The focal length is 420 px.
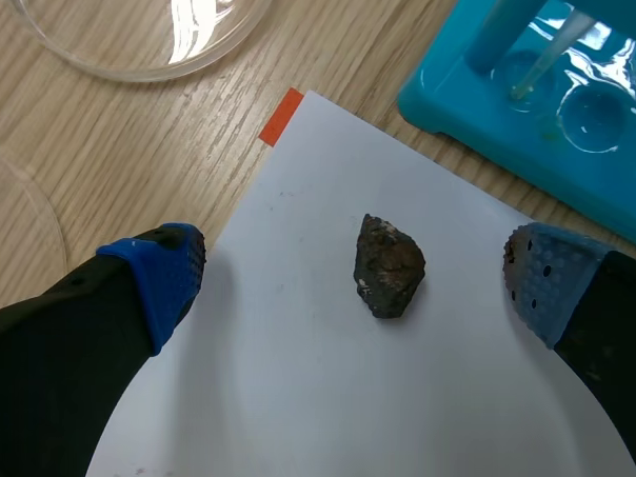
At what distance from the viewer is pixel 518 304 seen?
0.110 meters

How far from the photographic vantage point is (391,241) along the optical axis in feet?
0.344

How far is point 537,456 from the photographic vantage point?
118 mm

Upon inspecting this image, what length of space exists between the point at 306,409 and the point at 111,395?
5.8cm

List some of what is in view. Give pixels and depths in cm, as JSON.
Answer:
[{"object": "white paper sheet", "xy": [294, 403], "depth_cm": 12.1}]

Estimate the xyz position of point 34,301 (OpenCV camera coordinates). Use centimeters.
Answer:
(-4.6, 1.0, 6.6)

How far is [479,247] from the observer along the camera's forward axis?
122mm

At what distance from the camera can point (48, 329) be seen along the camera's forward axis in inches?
2.54

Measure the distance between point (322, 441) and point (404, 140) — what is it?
9.3 cm

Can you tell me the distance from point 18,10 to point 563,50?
16.2 cm

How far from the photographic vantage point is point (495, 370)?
0.120m

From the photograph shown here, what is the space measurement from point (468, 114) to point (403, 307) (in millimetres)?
55

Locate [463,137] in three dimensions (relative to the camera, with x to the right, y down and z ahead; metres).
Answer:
(0.042, -0.029, 0.118)

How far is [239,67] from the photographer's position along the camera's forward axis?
130 millimetres

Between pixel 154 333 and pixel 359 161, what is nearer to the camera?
pixel 154 333

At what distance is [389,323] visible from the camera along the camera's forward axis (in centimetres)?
12.2

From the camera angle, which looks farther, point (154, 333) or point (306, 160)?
point (306, 160)
